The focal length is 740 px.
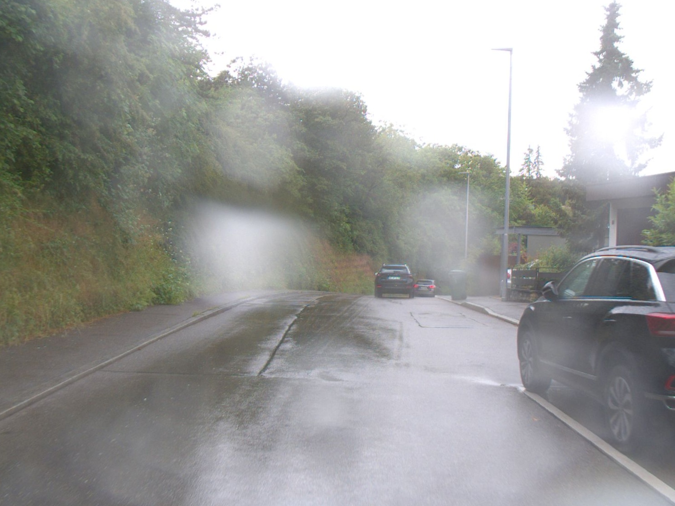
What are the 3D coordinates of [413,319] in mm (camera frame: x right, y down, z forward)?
(1844, 1543, 17971)

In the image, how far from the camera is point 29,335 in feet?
35.6

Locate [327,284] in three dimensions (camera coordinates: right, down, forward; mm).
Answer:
(-798, 2237, 54228)

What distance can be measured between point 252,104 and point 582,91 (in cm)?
3058

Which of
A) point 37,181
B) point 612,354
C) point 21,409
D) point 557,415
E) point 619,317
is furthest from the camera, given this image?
point 37,181

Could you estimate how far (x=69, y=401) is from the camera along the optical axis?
725cm

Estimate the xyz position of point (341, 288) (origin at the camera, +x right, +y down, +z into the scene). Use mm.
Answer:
(291, 2642, 58105)

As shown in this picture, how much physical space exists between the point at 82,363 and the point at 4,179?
3.87m

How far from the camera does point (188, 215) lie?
959 inches

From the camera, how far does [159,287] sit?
18470mm

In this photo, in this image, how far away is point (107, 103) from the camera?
15.5m

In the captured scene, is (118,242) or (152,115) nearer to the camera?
(118,242)

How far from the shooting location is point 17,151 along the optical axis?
11.6 metres

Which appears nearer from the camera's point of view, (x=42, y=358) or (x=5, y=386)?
(x=5, y=386)

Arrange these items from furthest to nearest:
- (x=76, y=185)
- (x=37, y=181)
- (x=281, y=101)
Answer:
(x=281, y=101) > (x=76, y=185) > (x=37, y=181)

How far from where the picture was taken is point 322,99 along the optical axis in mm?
56933

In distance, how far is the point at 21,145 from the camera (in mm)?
11598

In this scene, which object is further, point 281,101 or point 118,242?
point 281,101

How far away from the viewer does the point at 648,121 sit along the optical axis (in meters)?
20.8

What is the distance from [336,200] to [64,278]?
51318mm

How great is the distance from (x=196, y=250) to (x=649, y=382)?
2087cm

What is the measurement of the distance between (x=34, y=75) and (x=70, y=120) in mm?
928

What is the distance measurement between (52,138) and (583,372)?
9906mm
